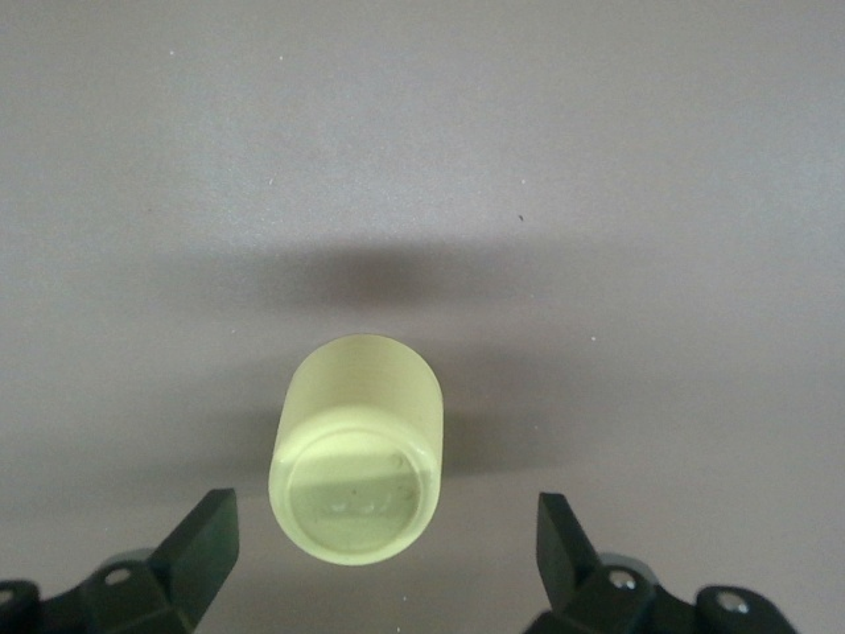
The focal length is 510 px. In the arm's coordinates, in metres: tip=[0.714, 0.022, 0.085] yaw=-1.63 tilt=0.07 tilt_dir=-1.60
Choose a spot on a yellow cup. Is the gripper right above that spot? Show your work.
Yellow cup: at (361, 449)
Going straight down, the gripper lands at: (391, 498)
Gap right in the image ≈ -0.010 m
Gap up in the image ≈ 0.017 m
Image right, in the arm's axes = (cos(yaw), sin(yaw)) = (cos(-1.63), sin(-1.63)) = (-0.059, -0.998)
Image up, in the arm's axes = (-sin(yaw), cos(yaw)) = (0.998, -0.059)
Move = gap right × image right + gap up × image up = -0.010 × (-0.059, -0.998) + 0.017 × (0.998, -0.059) = (0.018, 0.009) m
New position = tip + move = (0.714, 0.022) + (0.018, 0.009) = (0.732, 0.031) m
Distance to move = √(0.018² + 0.009²) = 0.02012 m
Lined up (within 0.02 m)? 0.02012 ≥ 0.02, so no
